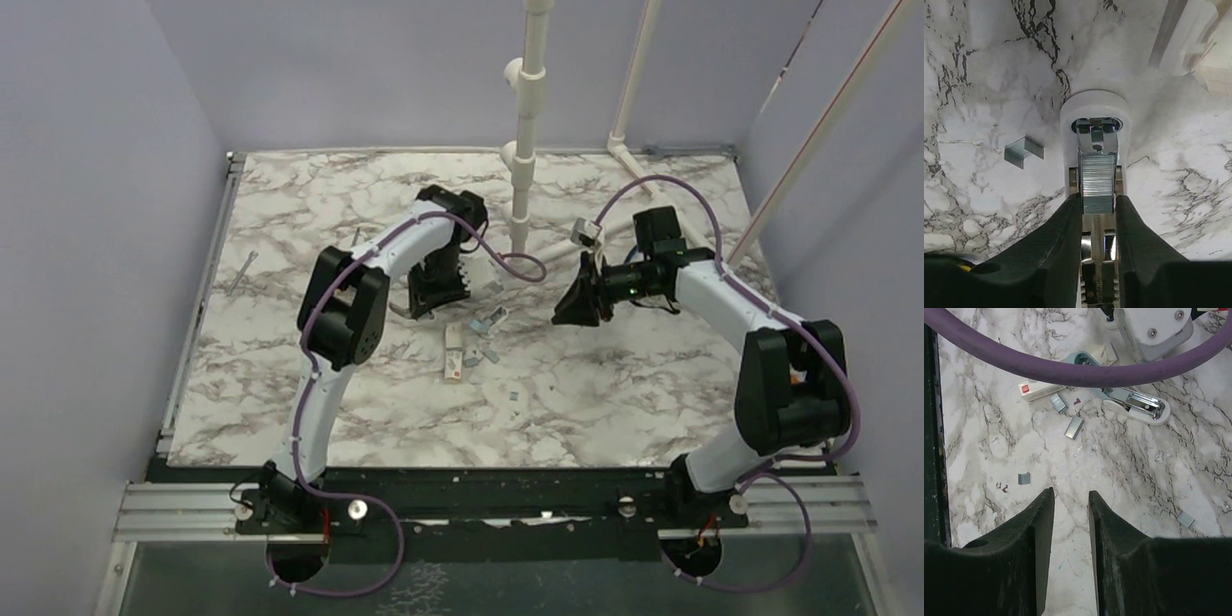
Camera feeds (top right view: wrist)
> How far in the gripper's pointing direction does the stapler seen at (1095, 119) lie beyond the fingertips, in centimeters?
1.5 cm
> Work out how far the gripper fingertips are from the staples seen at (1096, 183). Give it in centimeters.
1.1 cm
